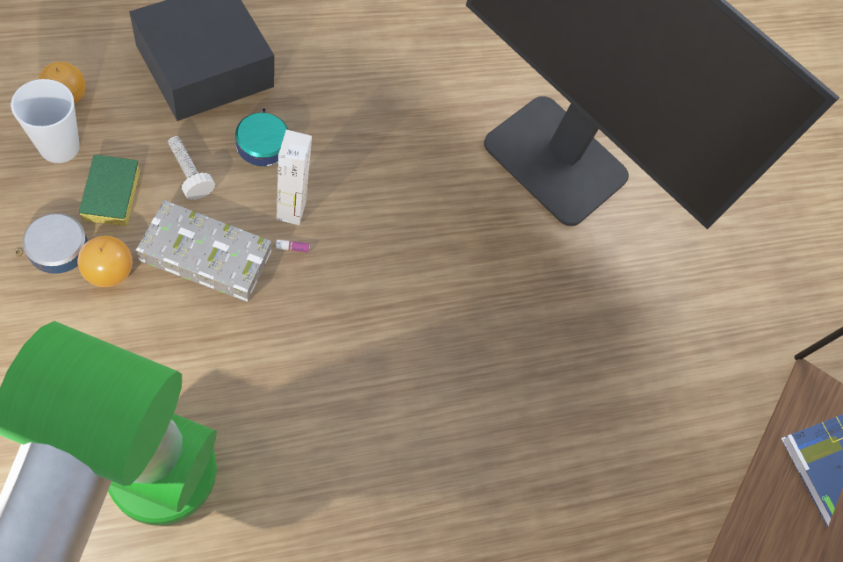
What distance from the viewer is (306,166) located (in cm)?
123.0

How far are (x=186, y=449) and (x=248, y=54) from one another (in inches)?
25.82

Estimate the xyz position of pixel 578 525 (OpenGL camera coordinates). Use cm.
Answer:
(22.3, -34.8, -122.2)

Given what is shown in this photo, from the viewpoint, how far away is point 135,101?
138.8 centimetres

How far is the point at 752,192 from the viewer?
1519 mm

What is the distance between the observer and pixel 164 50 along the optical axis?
1337 mm

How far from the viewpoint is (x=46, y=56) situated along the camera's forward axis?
4.577 ft

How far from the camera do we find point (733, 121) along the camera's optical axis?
3.722ft

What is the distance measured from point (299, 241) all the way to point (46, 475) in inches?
26.55

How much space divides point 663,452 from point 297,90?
83.0 cm

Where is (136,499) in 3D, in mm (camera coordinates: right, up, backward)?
(-367, -281, -1105)

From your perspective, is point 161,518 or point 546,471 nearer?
point 161,518

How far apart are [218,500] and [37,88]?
65.2cm

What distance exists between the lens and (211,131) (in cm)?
138.9

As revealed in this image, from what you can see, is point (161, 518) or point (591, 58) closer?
point (161, 518)

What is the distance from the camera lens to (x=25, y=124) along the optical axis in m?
1.213

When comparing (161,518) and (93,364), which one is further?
(161,518)
